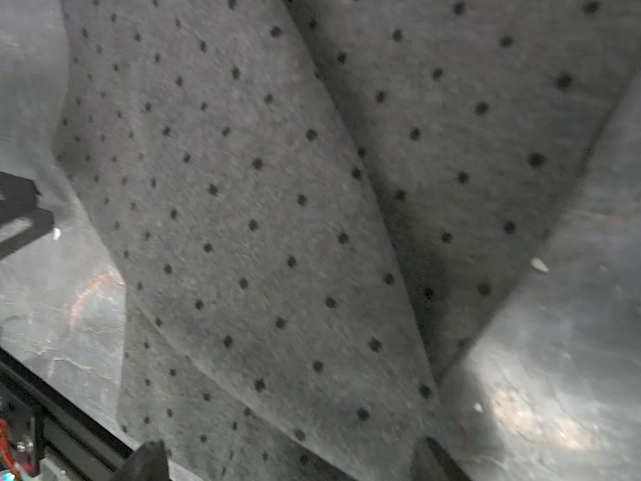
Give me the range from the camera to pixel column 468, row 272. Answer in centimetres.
15.1
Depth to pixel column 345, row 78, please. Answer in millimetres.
168
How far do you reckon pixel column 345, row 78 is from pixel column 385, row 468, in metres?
0.145
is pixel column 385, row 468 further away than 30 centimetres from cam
nope
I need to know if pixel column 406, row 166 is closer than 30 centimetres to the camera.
yep
